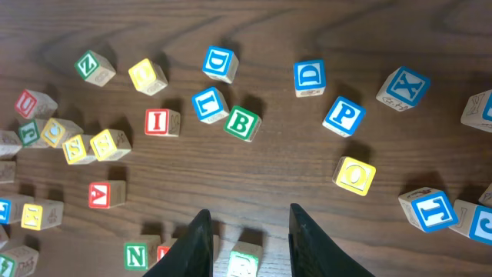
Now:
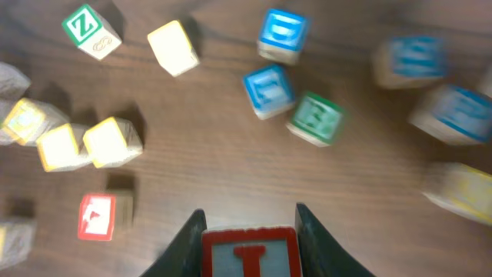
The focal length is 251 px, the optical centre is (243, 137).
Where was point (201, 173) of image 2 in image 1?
[170, 163]
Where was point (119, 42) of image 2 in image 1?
[114, 74]
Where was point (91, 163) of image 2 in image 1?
[96, 158]
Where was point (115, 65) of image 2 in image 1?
[112, 90]
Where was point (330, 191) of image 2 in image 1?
[258, 174]
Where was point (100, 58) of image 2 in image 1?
[101, 86]
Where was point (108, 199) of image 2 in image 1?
[107, 182]
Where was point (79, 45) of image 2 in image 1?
[85, 79]
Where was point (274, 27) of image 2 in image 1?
[212, 59]
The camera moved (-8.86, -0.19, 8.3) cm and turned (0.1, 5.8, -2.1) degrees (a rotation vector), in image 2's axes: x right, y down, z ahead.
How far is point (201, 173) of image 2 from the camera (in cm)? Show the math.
Match in image 1: (170, 163)
Lens distortion: small
Without the rotation = (170, 163) rotated by (-0.1, -5.8, 2.1) degrees = (141, 161)
Disparity in x = 141 - 201 = -60 px
Pixels from centre = 141 - 243 = -102 px
Depth = (focal length * move right - pixels from centre * move ahead) / disparity = (251 * (-8.86) - (-102) * 8.3) / (-60) = (-2223.86 - (-846.6)) / (-60) = -1377.26 / (-60) = 23.0 cm
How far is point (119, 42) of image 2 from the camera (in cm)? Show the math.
Match in image 1: (114, 74)
Lens distortion: small
Without the rotation = (114, 74) rotated by (-0.1, -5.8, 2.1) degrees = (83, 65)
Disparity in x = 83 - 119 = -36 px
Pixels from centre = 83 - 243 = -160 px
Depth = (focal length * move right - pixels from centre * move ahead) / disparity = (251 * (-8.86) - (-160) * 8.3) / (-36) = (-2223.86 - (-1328)) / (-36) = -895.86 / (-36) = 24.9 cm
